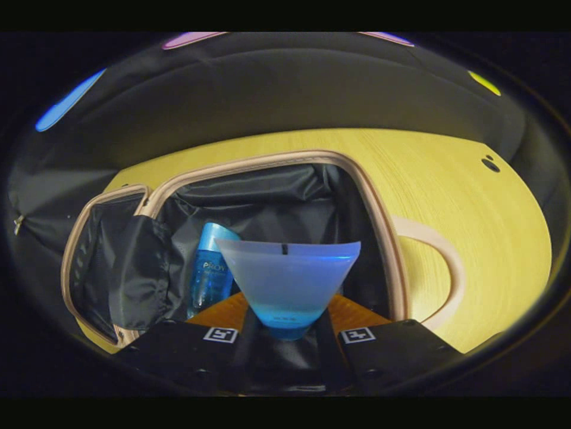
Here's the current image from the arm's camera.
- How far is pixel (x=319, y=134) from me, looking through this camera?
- about 0.324 metres
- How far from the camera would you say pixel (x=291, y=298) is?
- about 0.077 metres
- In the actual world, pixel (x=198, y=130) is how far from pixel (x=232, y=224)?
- about 0.276 metres
